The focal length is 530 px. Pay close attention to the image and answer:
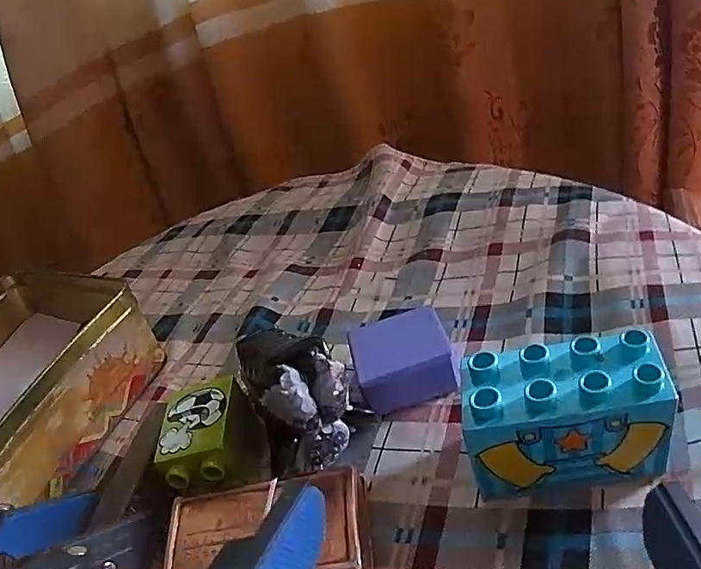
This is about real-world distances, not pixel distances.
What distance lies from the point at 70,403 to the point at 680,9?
566 mm

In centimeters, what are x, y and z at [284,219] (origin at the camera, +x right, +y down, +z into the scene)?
(-4.9, -4.7, 37.8)

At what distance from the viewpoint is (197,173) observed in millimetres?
753

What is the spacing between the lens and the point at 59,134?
66.8cm

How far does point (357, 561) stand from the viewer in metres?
0.14

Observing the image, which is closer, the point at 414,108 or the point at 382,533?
the point at 382,533

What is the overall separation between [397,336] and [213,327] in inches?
5.23

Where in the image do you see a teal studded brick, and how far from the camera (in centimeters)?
(567, 412), 13.1 centimeters

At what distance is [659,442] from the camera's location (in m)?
0.13

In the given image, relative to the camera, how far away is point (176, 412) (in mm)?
198

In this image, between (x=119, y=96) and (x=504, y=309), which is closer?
(x=504, y=309)

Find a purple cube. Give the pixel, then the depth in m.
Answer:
(403, 357), 0.199 m

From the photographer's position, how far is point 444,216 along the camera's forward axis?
307 millimetres

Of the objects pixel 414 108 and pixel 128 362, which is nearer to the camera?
pixel 128 362

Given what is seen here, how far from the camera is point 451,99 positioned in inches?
21.91

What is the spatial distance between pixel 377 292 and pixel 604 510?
0.16m

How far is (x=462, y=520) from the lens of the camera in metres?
0.15

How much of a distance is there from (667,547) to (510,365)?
8.0 cm

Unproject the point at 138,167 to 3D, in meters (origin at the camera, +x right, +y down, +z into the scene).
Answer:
(-0.333, -0.183, 0.757)
